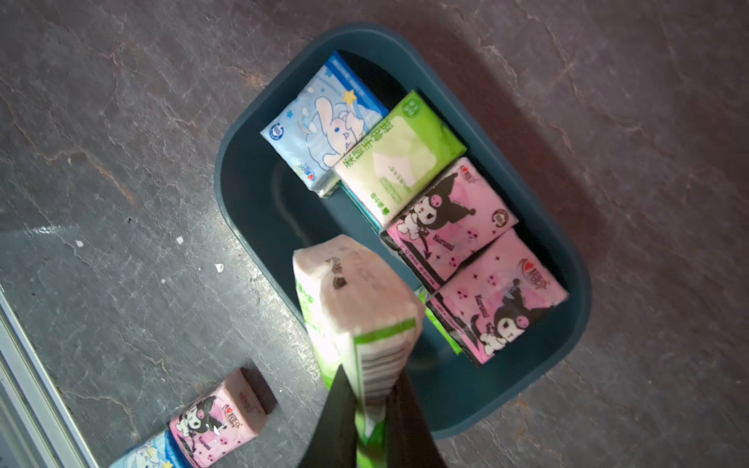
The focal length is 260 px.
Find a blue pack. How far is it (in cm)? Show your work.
Pixel: (334, 112)
Endpoints: (290, 166), (365, 85)
Span in the image = sqrt((365 - 290)^2 + (166 - 85)^2) = 110 px
Actual span: about 7.1 cm
Depth = focal length * actual span / span in the image = 260 * 7.1 / 110 = 16.8 cm
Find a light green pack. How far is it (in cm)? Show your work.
Pixel: (409, 147)
Endpoints: (357, 197), (440, 119)
Span in the image = sqrt((440 - 357)^2 + (197 - 119)^2) = 114 px
Actual span: about 7.1 cm
Depth = focal length * actual span / span in the image = 260 * 7.1 / 114 = 16.2 cm
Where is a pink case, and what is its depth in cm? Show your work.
Pixel: (503, 293)
Endpoints: (452, 336), (539, 262)
Span in the image = sqrt((539 - 452)^2 + (336 - 262)^2) = 114 px
Actual span: about 7.1 cm
Depth = focal length * actual span / span in the image = 260 * 7.1 / 114 = 16.2 cm
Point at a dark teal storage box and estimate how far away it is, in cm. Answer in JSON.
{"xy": [277, 217], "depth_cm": 23.0}
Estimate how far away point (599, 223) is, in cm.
21.4
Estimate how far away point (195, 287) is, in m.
0.261
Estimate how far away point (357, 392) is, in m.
0.076
